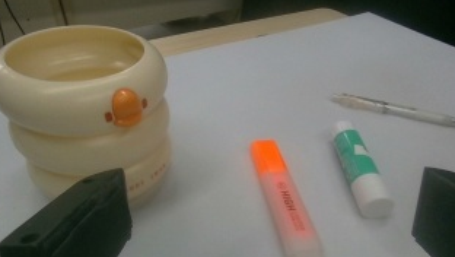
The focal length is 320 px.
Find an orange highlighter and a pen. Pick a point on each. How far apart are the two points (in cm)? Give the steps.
Orange highlighter: at (299, 238), depth ~ 21.2 cm
Pen: at (353, 101), depth ~ 36.1 cm
Difference in the image plane ~ 14.9 cm
Depth difference = 36.1 - 21.2 = 14.9 cm
Straight-line distance = sqrt(difference in the image plane**2 + depth difference**2) = sqrt(14.9**2 + 14.9**2) = 21.1 cm
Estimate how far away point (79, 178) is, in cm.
20.0
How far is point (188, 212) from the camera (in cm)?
23.6
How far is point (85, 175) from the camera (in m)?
0.20
